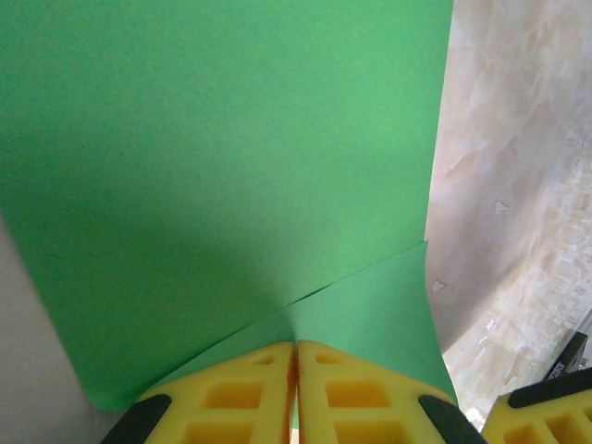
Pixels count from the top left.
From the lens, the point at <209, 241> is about 7.1 cm away.
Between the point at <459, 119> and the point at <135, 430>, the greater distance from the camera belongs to the point at <459, 119>.
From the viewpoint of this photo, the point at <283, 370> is 7.4 cm away.
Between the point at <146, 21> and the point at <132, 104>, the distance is 1.2 cm.
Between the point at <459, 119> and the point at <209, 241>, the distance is 9.4 cm.
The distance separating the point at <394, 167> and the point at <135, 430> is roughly 8.6 cm.
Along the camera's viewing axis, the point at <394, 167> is 10.3 cm out.
